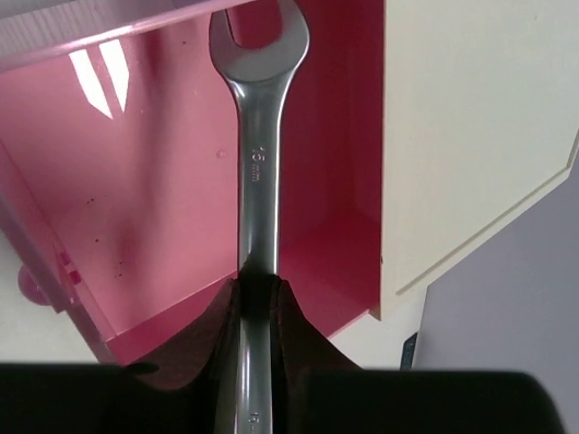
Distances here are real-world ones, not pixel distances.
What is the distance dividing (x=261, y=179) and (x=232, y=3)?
1.98 inches

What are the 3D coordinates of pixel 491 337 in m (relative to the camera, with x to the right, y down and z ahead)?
(0.268, 0.160, 0.566)

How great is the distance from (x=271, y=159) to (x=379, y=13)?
2.02 inches

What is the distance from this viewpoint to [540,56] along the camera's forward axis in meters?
0.189

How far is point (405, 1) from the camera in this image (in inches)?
4.91

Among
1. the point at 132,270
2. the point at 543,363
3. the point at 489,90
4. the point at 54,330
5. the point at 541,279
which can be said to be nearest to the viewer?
the point at 489,90

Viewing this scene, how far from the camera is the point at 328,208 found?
252mm

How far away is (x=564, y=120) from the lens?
0.770ft

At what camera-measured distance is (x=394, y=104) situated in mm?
142

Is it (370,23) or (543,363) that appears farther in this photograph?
(543,363)

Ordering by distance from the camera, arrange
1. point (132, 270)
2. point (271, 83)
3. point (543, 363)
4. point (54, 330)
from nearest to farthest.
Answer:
1. point (271, 83)
2. point (132, 270)
3. point (54, 330)
4. point (543, 363)

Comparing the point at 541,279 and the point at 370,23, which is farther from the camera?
the point at 541,279

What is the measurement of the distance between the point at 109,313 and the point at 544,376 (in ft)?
1.742

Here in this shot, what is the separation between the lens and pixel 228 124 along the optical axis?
19.6 centimetres

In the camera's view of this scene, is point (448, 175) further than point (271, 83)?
Yes

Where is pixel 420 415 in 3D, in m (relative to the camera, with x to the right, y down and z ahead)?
(0.010, 0.015, 0.031)

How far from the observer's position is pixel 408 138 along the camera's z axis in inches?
6.08

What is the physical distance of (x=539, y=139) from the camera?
0.225 metres

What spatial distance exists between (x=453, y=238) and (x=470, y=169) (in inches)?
1.50

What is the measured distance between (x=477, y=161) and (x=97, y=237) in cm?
17.1

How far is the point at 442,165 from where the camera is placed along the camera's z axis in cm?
17.8

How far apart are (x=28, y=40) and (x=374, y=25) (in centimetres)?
9.2

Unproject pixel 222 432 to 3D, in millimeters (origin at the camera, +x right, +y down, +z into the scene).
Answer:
(-12, 39, 75)
